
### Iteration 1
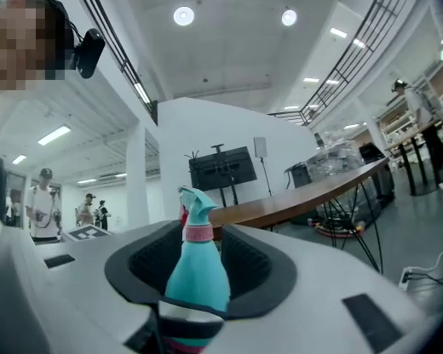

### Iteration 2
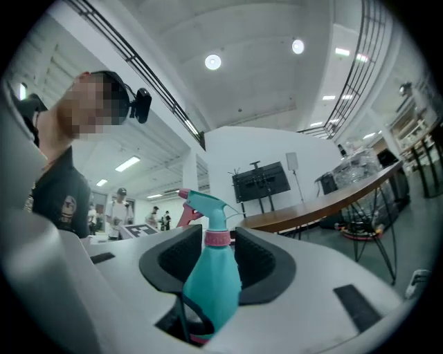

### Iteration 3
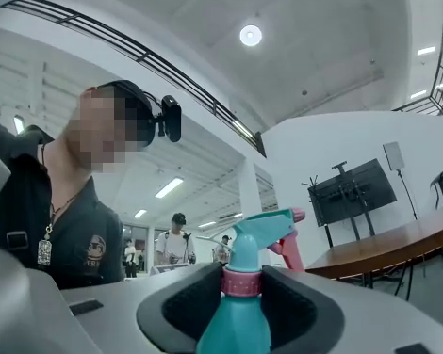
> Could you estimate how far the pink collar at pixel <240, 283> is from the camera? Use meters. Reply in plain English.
0.09 m or so.
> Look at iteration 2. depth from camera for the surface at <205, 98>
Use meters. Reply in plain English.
That's 3.40 m.
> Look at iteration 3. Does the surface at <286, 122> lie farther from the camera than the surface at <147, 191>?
No
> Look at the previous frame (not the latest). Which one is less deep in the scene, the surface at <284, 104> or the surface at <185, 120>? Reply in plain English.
The nearer one is the surface at <185, 120>.
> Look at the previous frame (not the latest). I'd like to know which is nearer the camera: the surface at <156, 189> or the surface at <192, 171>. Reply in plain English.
It's the surface at <192, 171>.
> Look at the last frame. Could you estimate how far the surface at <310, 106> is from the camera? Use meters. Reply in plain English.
Around 3.91 m.
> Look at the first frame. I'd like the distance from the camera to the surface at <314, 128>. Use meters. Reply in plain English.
I'd estimate 3.42 m.
